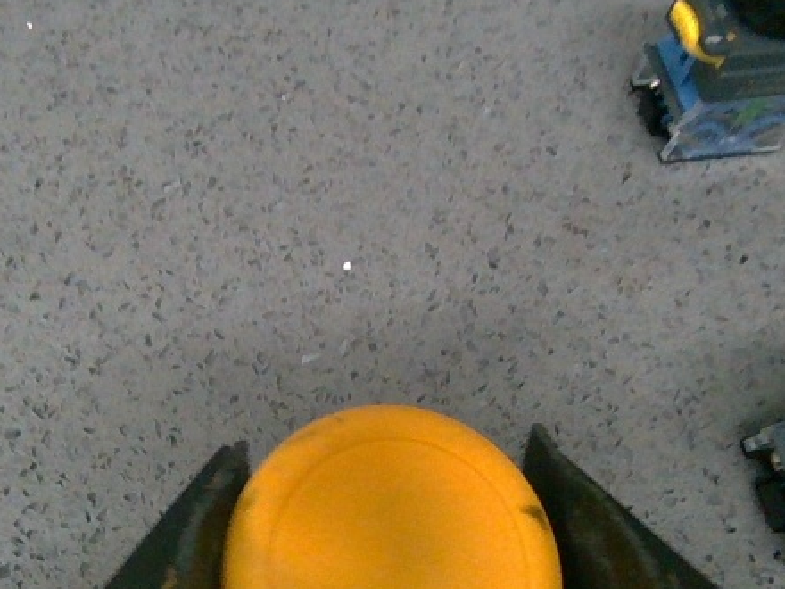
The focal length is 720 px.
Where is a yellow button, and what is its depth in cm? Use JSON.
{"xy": [391, 568], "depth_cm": 7.6}
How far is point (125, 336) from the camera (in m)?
0.17
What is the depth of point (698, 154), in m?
0.19
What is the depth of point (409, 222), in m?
0.19
